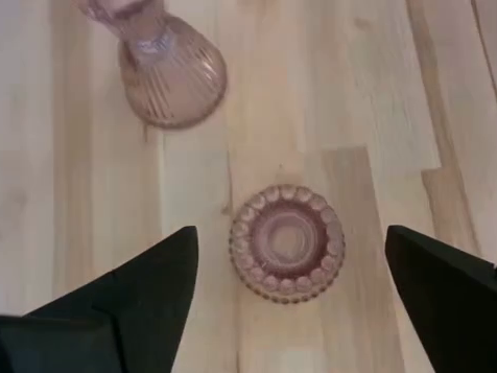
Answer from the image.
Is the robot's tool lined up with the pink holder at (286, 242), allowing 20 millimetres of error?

No

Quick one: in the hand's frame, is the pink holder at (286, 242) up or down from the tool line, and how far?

Down 49 millimetres

